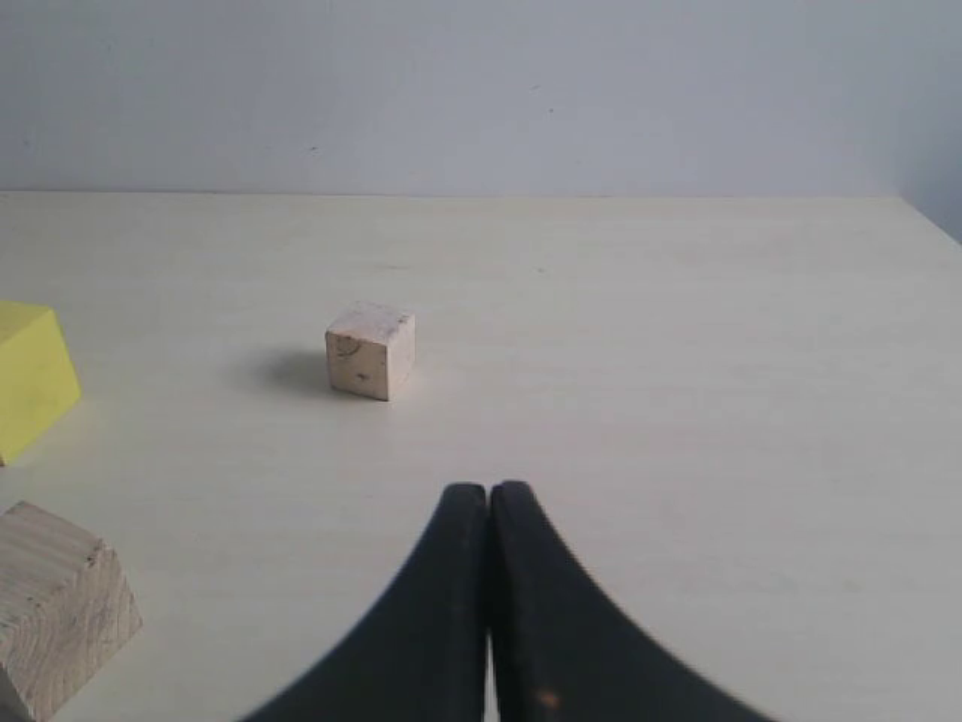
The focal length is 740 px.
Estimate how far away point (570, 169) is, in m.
0.685
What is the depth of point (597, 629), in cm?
7.6
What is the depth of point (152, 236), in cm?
60.7
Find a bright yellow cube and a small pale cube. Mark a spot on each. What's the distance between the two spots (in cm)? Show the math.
Bright yellow cube: pixel (32, 375), depth ≈ 39.4 cm
Small pale cube: pixel (369, 348), depth ≈ 41.9 cm
Offset across the image ≈ 17.3 cm
Depth offset = 41.9 - 39.4 = 2.5 cm
Straight-line distance = √(offset across the image² + depth offset²) = √(17.3² + 2.5²) = 17.5 cm
